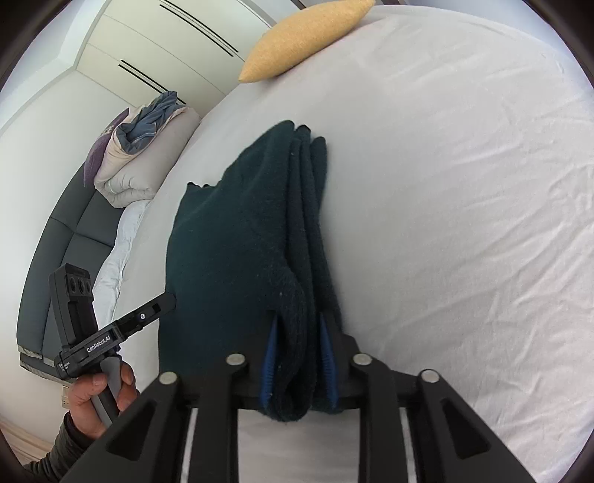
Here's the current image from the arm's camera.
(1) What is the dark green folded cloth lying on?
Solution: A white bed sheet
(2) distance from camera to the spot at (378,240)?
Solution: ~129 mm.
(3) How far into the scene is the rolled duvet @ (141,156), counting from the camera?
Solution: ~902 mm.
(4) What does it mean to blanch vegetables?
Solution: Boil briefly, then cool in ice water
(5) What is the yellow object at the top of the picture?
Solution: It looks like a yellow cushion or pillow.
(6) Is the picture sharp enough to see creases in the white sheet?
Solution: Yes, the creases in the white sheet can be seen clearly.
